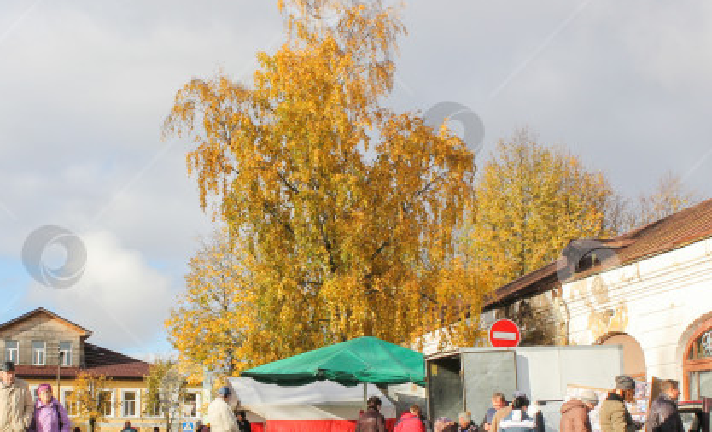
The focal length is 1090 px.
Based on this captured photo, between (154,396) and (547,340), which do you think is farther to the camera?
(154,396)

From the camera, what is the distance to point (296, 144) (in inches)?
1054

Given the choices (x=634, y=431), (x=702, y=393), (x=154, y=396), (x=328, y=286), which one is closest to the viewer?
(x=634, y=431)

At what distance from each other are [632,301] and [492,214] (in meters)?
21.9

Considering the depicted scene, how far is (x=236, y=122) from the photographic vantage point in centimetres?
2696

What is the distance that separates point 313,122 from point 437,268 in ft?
15.6

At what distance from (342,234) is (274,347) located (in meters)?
3.40

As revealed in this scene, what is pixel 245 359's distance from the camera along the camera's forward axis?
2742 centimetres

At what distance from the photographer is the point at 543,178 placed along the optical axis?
4526 centimetres

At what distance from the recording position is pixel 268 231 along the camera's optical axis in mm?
26781

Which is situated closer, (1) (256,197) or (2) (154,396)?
(1) (256,197)

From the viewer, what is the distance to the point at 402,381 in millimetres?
20992

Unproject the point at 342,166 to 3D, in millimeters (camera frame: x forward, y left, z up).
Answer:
(27141, 349, 1218)

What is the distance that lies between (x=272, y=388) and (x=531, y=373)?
1218 cm

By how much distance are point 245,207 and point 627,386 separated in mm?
14676

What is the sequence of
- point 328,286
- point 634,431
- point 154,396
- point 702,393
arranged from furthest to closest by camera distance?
1. point 154,396
2. point 328,286
3. point 702,393
4. point 634,431

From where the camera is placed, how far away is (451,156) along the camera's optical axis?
90.6 feet

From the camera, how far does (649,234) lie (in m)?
26.5

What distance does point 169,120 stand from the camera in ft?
89.7

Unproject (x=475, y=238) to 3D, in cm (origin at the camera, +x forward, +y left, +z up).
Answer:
(4458, -482, -92)

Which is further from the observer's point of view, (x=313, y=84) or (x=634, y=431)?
(x=313, y=84)

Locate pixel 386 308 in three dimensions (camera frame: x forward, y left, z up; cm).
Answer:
(2655, -74, -225)

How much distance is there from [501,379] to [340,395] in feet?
33.3
